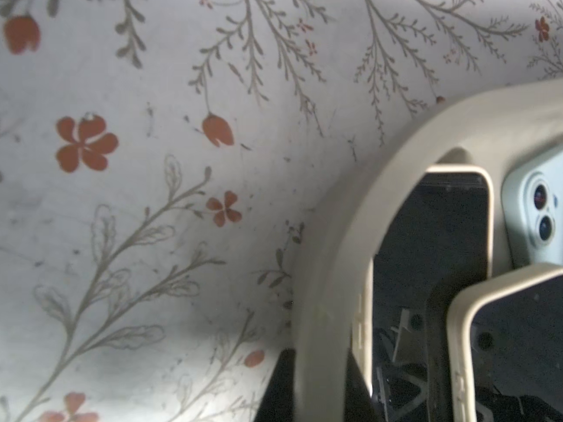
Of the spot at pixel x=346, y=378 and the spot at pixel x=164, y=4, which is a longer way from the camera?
The spot at pixel x=164, y=4 is the more distant one.
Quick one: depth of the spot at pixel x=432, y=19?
13.1 centimeters.
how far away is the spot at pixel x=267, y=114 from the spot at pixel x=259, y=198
Around 3.1 centimeters, point to point.
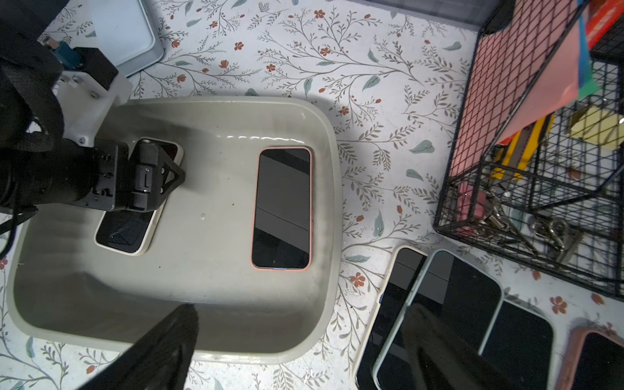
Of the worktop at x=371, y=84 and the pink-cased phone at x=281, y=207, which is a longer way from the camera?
The worktop is the more distant one.
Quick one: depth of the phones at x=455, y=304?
22.8 centimeters.
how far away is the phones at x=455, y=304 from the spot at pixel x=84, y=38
Around 71.7 centimeters, point to point.
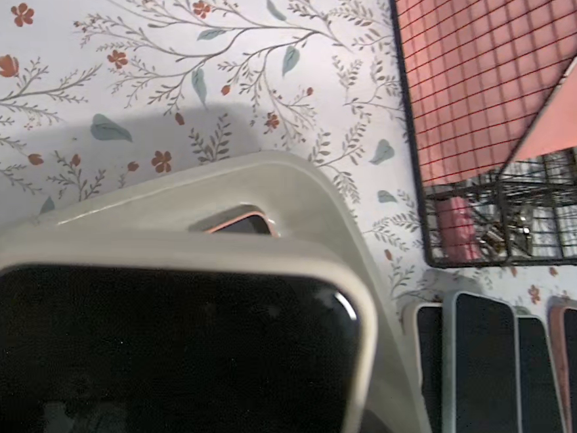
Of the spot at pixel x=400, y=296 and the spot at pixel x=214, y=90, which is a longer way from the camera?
The spot at pixel x=400, y=296 is the more distant one.
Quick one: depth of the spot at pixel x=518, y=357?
46.7 centimeters.
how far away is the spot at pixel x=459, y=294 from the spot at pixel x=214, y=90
Around 26.2 centimeters, point to point.
